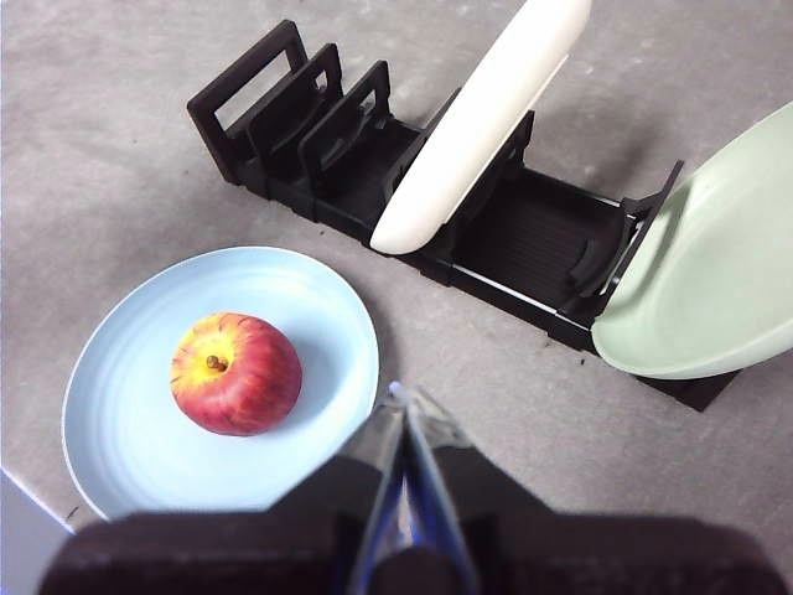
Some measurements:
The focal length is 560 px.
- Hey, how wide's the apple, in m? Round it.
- ~0.07 m
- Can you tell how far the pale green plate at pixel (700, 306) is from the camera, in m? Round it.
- ~0.31 m
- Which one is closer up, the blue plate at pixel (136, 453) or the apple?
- the apple
